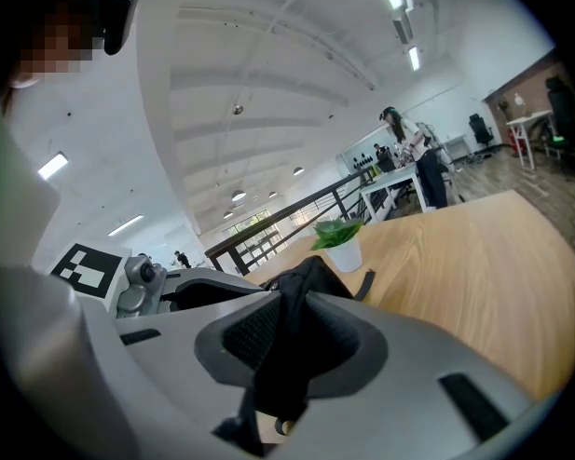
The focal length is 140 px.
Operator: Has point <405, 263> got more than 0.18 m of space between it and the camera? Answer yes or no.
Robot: Yes
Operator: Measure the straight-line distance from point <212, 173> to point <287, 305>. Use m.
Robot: About 5.39 m
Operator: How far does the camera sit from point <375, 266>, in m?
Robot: About 0.33 m
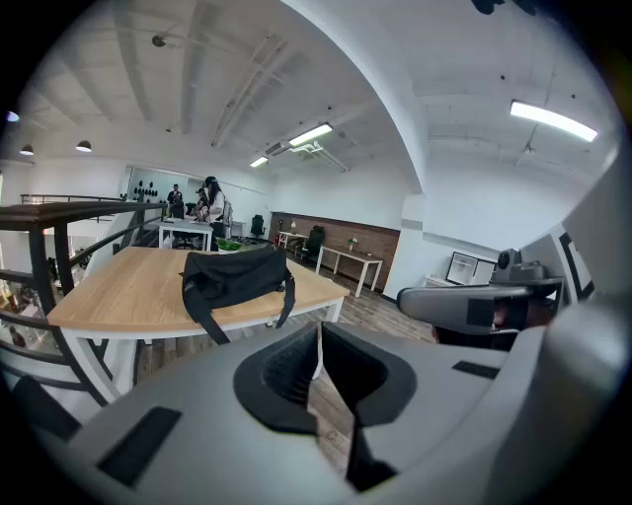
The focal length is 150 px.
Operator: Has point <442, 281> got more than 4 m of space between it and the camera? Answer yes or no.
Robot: No
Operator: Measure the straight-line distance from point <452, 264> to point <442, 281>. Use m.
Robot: About 0.31 m
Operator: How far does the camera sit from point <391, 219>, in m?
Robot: About 2.87 m
